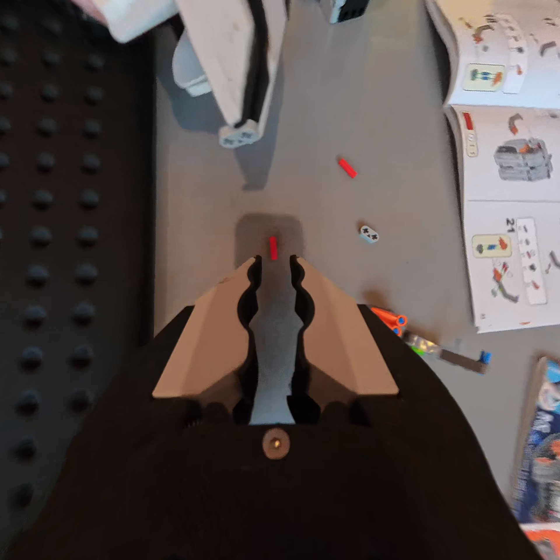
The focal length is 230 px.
which is deeper the open instruction booklet near x=514, y=181 or the light grey two-hole connector near x=240, y=136
Answer: The open instruction booklet.
please estimate depth for the grey table near x=378, y=107
Answer: About 189 millimeters.
Find the distance between the small red pin near x=272, y=248 and the camera.
Answer: About 163 millimeters.
Can you tell me whether the printed box near x=541, y=440 or the black studded mat near x=60, y=213 is closer to the camera?
Answer: The black studded mat.
Point x=370, y=329 closer than point x=521, y=401? Write 1 for yes and 0 for no.
Answer: 1
